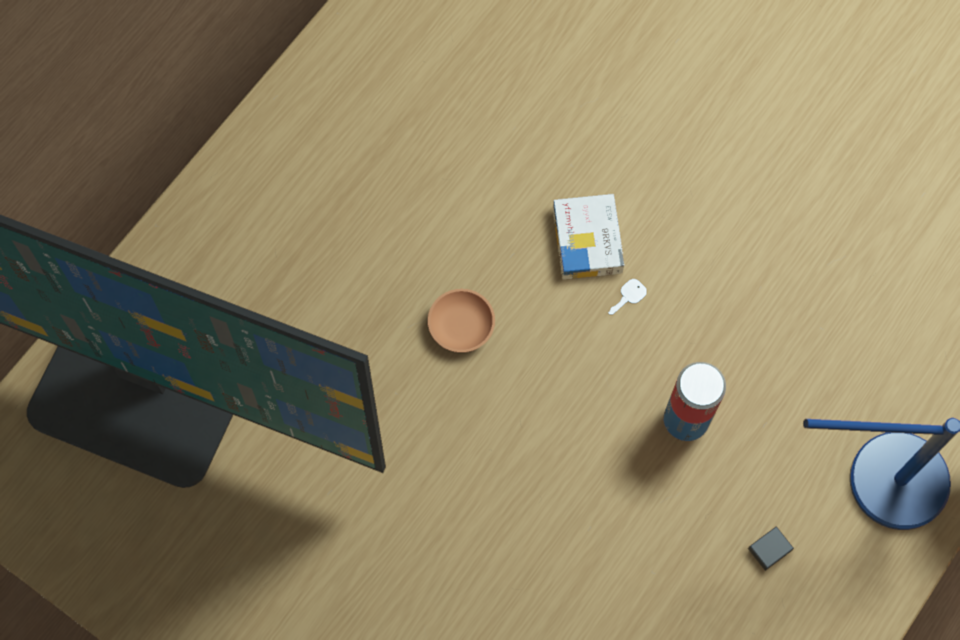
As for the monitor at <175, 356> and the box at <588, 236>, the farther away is the box.
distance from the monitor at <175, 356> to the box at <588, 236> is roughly 0.5 meters
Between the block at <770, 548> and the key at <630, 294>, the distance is 0.3 meters.
